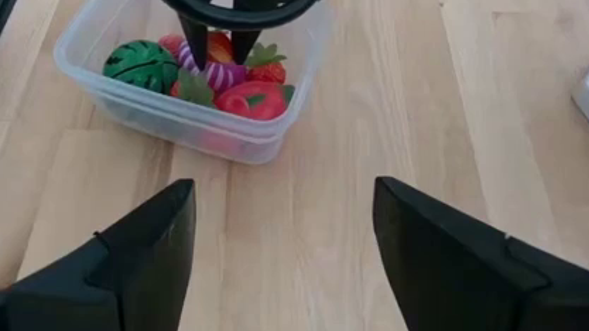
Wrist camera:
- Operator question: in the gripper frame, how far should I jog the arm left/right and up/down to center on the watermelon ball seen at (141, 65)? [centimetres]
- It's 8.0 centimetres left and 2.4 centimetres down in the gripper's frame.
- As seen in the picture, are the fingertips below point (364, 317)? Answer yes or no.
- No.
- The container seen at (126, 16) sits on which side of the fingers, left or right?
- Left, that's it.
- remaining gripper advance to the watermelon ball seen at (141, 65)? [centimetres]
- 22.1 centimetres along the approach axis.
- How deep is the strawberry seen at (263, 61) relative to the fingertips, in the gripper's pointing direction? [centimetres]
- The strawberry seen at (263, 61) is 26.2 centimetres ahead.
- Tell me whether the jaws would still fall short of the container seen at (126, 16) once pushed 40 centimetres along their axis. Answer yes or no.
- no
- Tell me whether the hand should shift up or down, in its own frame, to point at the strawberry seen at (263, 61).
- In the gripper's own frame, the vertical direction toward the strawberry seen at (263, 61) is down.
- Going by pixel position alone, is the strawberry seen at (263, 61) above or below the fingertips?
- The strawberry seen at (263, 61) appears above the fingertips in the frame.
